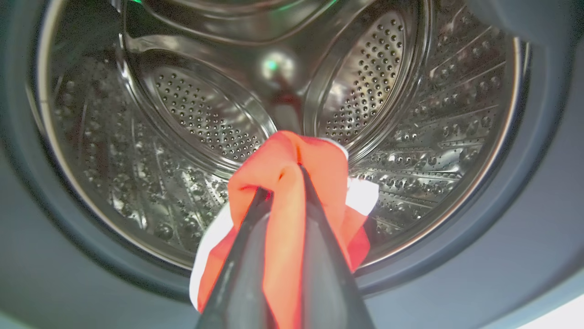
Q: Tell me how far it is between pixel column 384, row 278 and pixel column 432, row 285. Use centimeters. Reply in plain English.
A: In the real scene, pixel column 384, row 278 and pixel column 432, row 285 are separated by 4.7 centimeters, point to point.
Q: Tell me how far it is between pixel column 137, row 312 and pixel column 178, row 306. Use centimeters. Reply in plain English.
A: In the real scene, pixel column 137, row 312 and pixel column 178, row 306 are separated by 3.7 centimeters, point to point.
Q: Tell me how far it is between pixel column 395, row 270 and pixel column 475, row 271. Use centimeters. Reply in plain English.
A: In the real scene, pixel column 395, row 270 and pixel column 475, row 271 are separated by 7.4 centimeters, point to point.
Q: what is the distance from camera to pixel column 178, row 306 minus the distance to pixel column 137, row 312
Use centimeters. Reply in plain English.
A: From the camera, pixel column 178, row 306 is more distant than pixel column 137, row 312 by 3.0 centimeters.
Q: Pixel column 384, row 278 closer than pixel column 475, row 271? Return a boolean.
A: False
